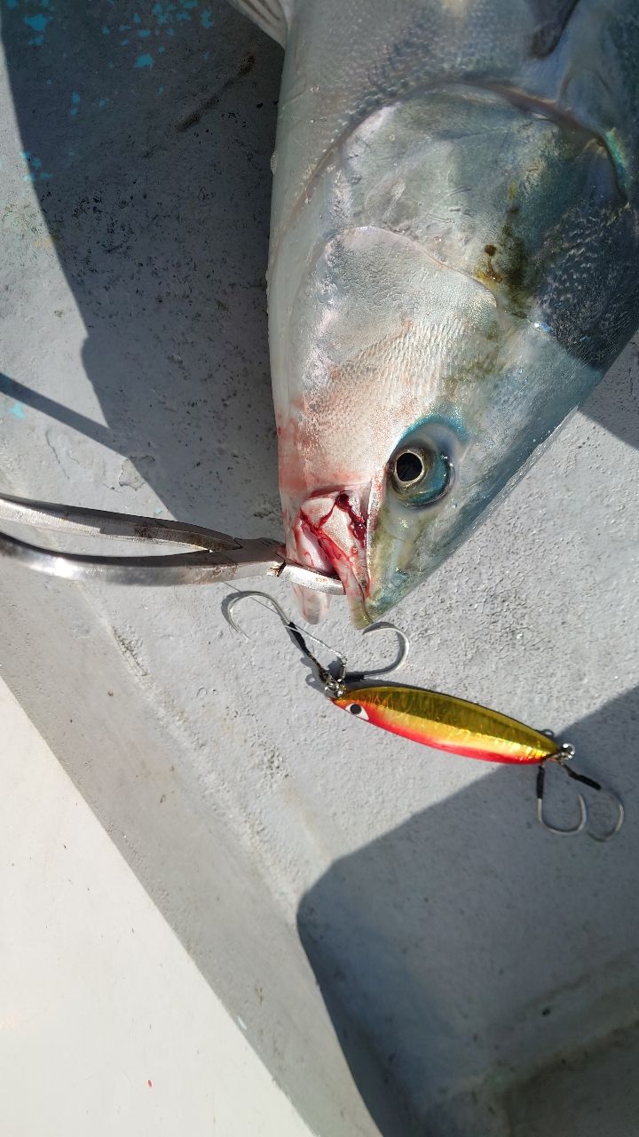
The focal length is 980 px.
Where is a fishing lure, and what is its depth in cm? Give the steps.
Position in the image: (437, 718)
Edge pixels: (223, 605), (622, 813)
Size in the image = sqrt((622 - 223)^2 + (813 - 605)^2) = 450 px
Real size: about 14.5 cm
Distance = focal length * real size / size in the image = 980 * 14.5 / 450 = 31.6 cm
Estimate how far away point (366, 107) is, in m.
0.23
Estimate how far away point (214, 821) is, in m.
0.33
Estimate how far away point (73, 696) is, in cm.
30.5
